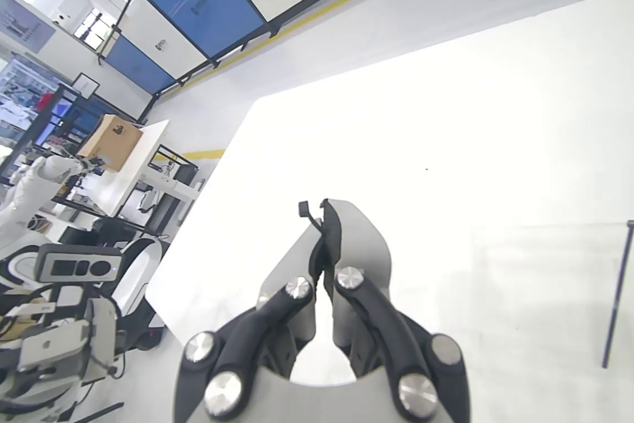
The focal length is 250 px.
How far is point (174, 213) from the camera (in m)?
2.165
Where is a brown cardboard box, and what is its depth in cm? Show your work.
Pixel: (115, 137)
Edge pixels: (100, 158), (123, 120)
Apparent size = √((123 - 100)² + (158 - 120)²) = 44 px
Real size ≈ 30.0 cm
Depth = focal length × real size / apparent size = 250 × 30.0 / 44 = 170.5 cm
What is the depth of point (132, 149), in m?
1.805
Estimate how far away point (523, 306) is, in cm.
20.6
